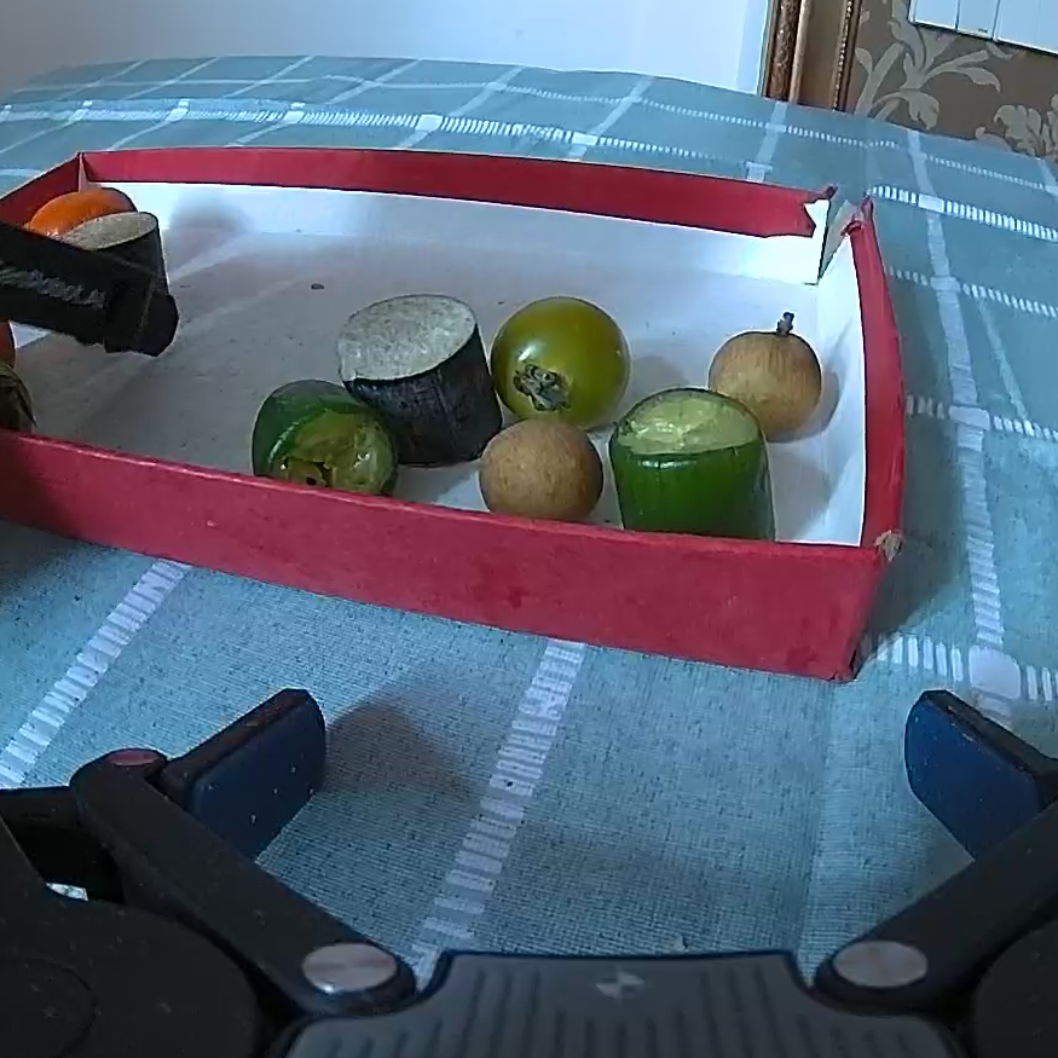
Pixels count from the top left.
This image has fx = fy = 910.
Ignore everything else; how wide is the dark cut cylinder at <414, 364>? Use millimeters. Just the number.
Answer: 31
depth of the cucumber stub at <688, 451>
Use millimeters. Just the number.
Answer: 177
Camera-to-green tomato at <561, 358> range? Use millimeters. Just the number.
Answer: 213
